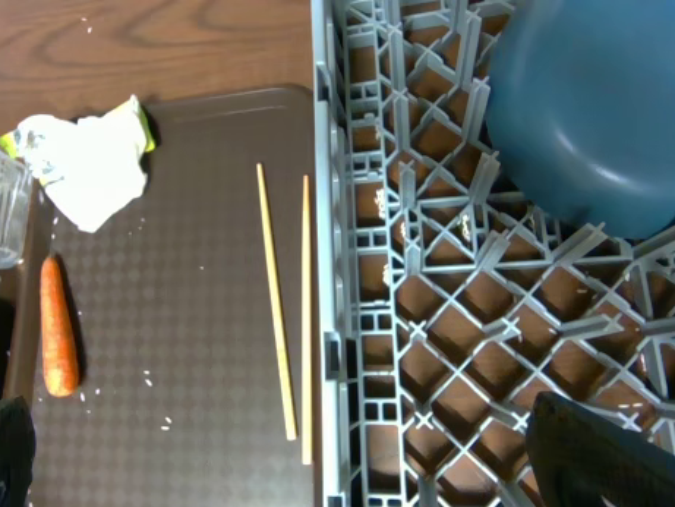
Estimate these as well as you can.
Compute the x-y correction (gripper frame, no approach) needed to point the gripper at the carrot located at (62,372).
202 millimeters to the left / 194 millimeters down
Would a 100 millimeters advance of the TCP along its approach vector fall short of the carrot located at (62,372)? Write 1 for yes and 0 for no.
1
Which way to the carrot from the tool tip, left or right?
left
